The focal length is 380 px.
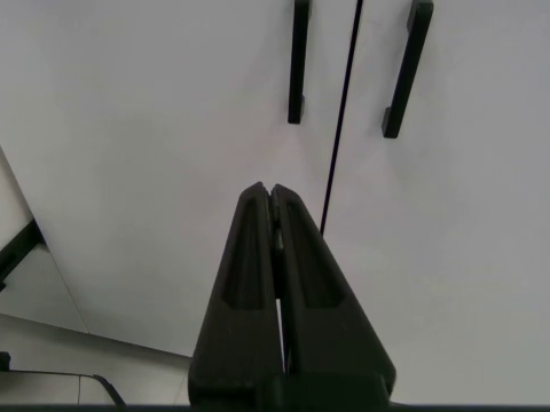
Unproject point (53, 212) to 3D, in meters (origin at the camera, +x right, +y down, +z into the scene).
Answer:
(-0.300, 0.009, 0.479)

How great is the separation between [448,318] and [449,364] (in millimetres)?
102

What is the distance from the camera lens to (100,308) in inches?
23.99

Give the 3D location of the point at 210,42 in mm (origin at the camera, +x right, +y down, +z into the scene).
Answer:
(-56, -139, 313)

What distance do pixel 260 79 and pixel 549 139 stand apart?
24.6 centimetres

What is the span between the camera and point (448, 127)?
333mm

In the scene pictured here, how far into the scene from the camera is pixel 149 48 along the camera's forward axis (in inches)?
12.71

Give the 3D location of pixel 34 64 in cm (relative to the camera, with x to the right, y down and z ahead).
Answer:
(-23.8, -14.0, 34.8)

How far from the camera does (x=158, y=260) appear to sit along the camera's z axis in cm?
50.1

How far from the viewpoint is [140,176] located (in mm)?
415

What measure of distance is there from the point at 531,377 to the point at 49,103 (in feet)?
2.243

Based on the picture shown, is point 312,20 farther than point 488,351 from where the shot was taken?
No

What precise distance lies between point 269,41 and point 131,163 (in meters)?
0.205

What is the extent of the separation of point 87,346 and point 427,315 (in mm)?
629

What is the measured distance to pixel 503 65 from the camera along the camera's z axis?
29.9cm

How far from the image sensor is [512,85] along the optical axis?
1.005ft

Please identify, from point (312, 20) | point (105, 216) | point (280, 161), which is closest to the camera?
point (312, 20)

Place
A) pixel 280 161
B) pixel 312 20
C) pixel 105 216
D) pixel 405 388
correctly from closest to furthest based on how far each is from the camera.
pixel 312 20 → pixel 280 161 → pixel 105 216 → pixel 405 388

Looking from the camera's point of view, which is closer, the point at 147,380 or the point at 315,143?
the point at 315,143

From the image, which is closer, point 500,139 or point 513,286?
point 500,139

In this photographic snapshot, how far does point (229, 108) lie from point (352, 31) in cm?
12.3

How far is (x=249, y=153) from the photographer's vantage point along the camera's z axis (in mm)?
376

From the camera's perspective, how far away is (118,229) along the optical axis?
0.477m
